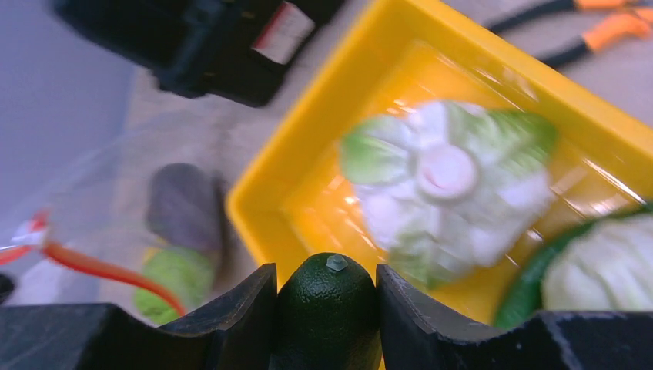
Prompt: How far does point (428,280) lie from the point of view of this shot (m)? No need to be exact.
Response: Approximately 0.21 meters.

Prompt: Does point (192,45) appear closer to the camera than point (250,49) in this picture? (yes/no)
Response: Yes.

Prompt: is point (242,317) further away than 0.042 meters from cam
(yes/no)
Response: Yes.

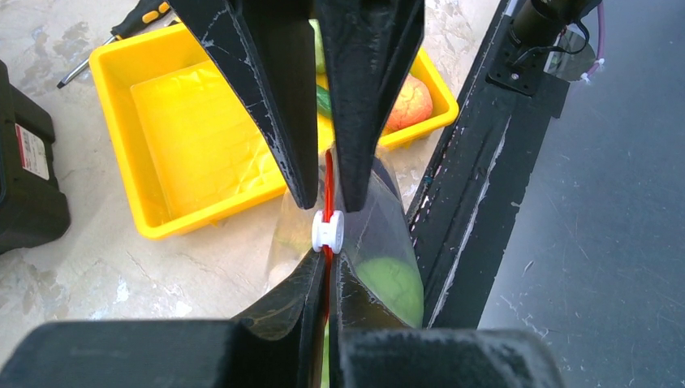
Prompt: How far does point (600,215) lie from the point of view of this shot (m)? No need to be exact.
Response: Approximately 0.43 meters.

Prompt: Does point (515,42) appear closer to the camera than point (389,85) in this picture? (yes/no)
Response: No.

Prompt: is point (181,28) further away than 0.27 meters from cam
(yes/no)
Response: Yes.

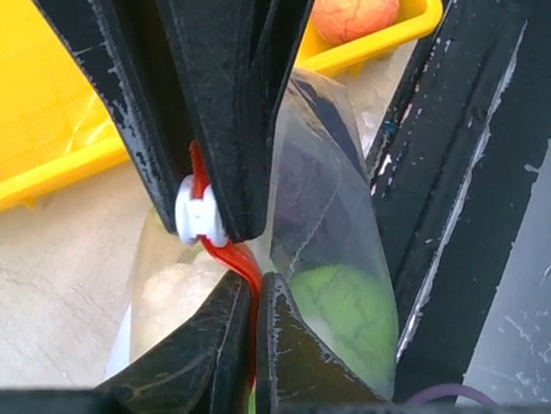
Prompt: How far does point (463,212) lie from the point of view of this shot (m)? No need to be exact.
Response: Approximately 0.42 meters.

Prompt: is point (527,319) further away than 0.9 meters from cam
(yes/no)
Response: No.

